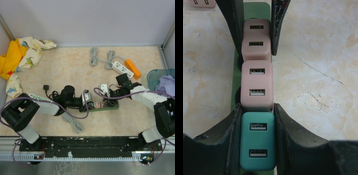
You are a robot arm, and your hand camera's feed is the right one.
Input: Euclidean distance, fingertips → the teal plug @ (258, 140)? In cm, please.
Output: approximately 4.3 cm
